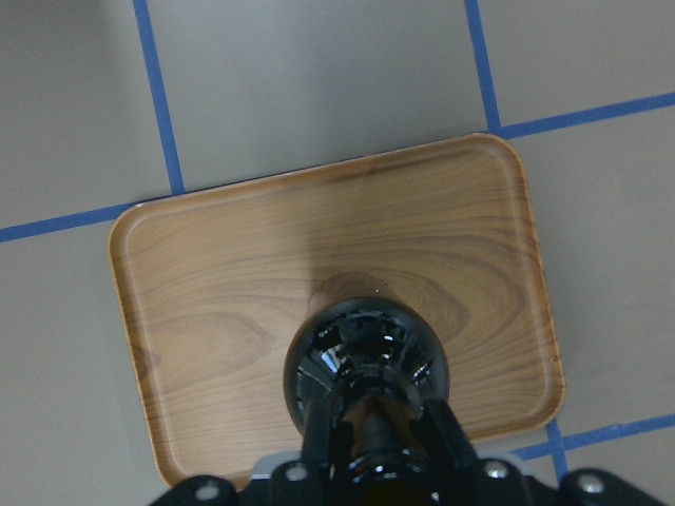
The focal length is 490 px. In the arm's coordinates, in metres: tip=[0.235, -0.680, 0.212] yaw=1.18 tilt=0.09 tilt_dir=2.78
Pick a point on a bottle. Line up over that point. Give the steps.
Bottle: pixel (364, 364)
Going straight down, the gripper lands at: (378, 429)
Gap right in the picture ≈ -0.003 m
Gap up in the picture ≈ 0.016 m
Picture right, in the arm's axes = (cos(yaw), sin(yaw)) = (cos(1.18), sin(1.18)) = (0.381, 0.925)
Picture up, in the arm's axes = (-sin(yaw), cos(yaw)) = (-0.925, 0.381)
Move = gap right × picture right + gap up × picture up = -0.003 × (0.381, 0.925) + 0.016 × (-0.925, 0.381) = (-0.016, 0.003) m
Target = tip + move = (0.235, -0.680) + (-0.016, 0.003) = (0.219, -0.677) m
Distance to move = √((-0.016)² + 0.003²) = 0.016 m
Lined up before the move (within 0.02 m)? 0.016 < 0.02, so yes
